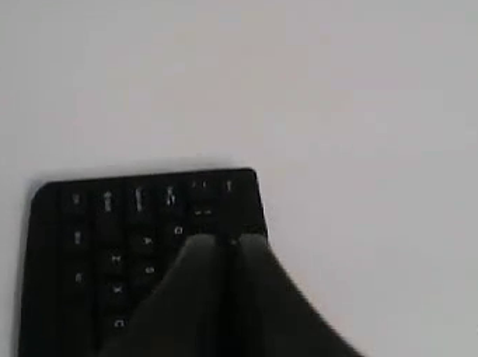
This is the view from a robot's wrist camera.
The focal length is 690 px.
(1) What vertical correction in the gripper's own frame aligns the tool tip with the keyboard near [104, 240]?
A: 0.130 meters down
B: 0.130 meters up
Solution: A: 0.130 meters down
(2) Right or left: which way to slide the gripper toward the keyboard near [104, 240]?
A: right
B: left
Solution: B: left
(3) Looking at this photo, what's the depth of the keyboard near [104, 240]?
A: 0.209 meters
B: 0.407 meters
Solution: B: 0.407 meters
